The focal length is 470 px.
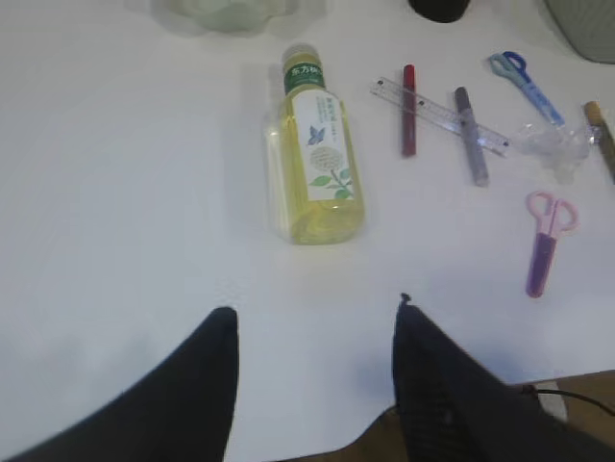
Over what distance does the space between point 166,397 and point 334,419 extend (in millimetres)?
303

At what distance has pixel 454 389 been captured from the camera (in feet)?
0.264

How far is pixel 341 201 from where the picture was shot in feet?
1.231

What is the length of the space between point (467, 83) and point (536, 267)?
23.8 cm

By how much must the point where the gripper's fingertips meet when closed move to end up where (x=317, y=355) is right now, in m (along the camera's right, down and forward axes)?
(0.005, 0.079, 0.251)

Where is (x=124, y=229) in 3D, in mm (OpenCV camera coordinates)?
(-153, 12, 395)

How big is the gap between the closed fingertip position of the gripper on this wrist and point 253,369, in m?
0.256

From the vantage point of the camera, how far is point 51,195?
0.399 meters

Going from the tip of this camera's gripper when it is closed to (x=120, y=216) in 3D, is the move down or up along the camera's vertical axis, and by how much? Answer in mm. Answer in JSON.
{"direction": "up", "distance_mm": 31}

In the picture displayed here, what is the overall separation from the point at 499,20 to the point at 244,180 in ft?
1.431

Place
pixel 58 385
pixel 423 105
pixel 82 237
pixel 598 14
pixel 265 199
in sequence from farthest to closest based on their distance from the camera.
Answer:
pixel 598 14 → pixel 423 105 → pixel 265 199 → pixel 82 237 → pixel 58 385

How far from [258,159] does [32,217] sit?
196 mm

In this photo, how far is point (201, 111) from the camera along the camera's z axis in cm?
47.2

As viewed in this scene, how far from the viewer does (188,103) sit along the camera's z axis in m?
0.475

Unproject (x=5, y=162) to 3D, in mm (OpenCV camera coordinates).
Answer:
(-258, -45, 406)

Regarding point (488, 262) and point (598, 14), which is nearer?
point (488, 262)

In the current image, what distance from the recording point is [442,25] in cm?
61.1

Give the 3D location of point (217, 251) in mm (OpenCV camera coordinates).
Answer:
(-77, 31, 400)

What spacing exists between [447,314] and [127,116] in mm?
345

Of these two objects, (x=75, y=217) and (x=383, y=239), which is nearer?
(x=75, y=217)

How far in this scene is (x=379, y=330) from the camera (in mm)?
391

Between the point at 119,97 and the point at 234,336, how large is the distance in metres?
0.412

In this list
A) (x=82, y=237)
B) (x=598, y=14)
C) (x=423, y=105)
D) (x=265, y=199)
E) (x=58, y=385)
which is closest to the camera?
(x=58, y=385)

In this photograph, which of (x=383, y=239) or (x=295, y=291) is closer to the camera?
(x=295, y=291)

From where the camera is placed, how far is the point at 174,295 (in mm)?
375

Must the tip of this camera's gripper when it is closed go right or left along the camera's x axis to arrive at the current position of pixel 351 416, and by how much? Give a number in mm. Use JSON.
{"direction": "right", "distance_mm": 30}

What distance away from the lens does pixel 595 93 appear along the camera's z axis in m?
0.598
